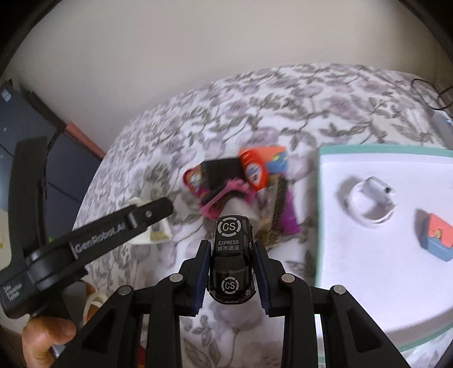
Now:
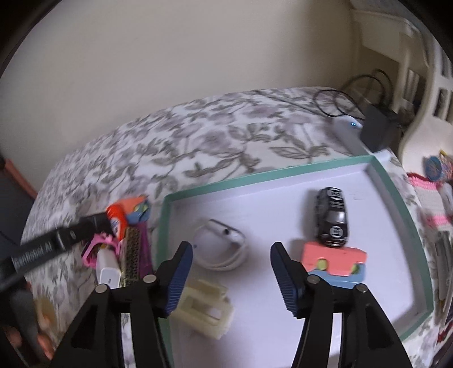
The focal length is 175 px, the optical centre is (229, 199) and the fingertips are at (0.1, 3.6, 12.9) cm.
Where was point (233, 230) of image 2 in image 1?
[391, 190]
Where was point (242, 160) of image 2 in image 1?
[372, 130]
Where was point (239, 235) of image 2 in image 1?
[396, 195]
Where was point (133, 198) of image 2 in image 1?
[266, 147]
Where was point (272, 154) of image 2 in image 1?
[394, 131]
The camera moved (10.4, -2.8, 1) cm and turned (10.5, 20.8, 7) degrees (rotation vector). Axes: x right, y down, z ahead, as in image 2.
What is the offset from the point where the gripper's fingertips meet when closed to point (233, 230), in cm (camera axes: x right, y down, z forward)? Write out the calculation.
Same point in image 1: (391, 190)
Lens distortion: too large to triangulate
Depth by eye: about 15.5 cm
Right of the camera = (x - centre x) * depth / focal length = (233 - 229) * 15.5 / 175 = 0.4 cm
Down from the camera = (y - centre y) * depth / focal length = (230 - 199) * 15.5 / 175 = 2.7 cm
Offset = (right, down, depth) - fingertips = (0.4, 2.7, 15.5) - (0.1, 3.6, 12.9) = (0.3, -0.9, 2.6) cm
Between the fingers? no
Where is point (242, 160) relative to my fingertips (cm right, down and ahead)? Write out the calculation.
Same point in image 1: (372, 130)
Lens distortion: too large to triangulate
Depth by eye: about 25.0 cm
Right of the camera = (x - centre x) * depth / focal length = (242 - 229) * 25.0 / 175 = 1.9 cm
Down from the camera = (y - centre y) * depth / focal length = (160 - 199) * 25.0 / 175 = -5.6 cm
Offset = (right, down, depth) - fingertips = (1.9, -5.6, 25.0) - (0.1, 3.6, 12.9) = (1.8, -9.2, 12.1) cm
Between the fingers? no
